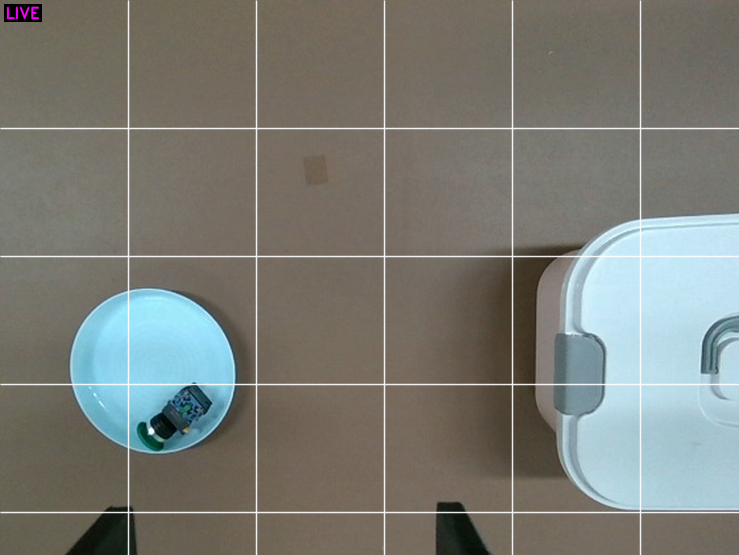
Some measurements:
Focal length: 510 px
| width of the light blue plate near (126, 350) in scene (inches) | 7.3 |
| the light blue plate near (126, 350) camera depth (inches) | 22.7 |
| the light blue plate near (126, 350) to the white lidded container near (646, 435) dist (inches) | 20.2 |
